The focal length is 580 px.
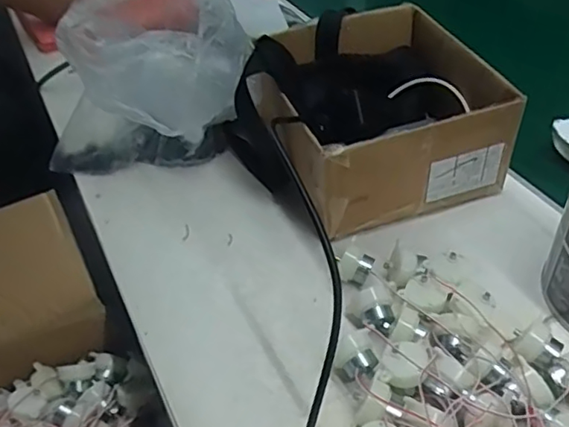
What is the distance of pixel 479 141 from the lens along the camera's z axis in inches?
19.44

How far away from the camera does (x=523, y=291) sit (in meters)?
0.465

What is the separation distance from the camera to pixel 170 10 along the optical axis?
63.7cm

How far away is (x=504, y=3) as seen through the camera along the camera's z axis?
66.14 inches

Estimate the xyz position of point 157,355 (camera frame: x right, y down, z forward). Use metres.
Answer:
(-0.095, 0.107, 0.443)

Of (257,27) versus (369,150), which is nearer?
(369,150)

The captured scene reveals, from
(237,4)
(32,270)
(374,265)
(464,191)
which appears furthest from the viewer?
(32,270)

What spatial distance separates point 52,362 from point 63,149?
220 millimetres

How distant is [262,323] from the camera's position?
462 millimetres

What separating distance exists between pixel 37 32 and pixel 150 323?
0.645 metres

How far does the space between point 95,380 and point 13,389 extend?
0.223 feet

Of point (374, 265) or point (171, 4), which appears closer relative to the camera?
point (374, 265)

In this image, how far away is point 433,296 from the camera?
0.436m

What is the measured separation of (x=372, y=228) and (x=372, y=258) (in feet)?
0.166

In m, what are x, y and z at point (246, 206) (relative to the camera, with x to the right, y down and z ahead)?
(-0.037, -0.007, 0.571)

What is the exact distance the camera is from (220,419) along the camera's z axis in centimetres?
39.9

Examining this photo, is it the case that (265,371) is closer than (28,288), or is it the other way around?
(265,371)

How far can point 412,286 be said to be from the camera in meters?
0.444

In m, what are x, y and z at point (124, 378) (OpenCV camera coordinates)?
(-0.153, 0.157, 0.561)

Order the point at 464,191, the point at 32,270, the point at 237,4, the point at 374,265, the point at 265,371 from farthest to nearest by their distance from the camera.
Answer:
the point at 32,270
the point at 237,4
the point at 464,191
the point at 374,265
the point at 265,371

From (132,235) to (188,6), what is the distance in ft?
0.835

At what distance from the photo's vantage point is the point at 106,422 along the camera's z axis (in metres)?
0.529

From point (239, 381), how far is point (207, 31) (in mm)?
302
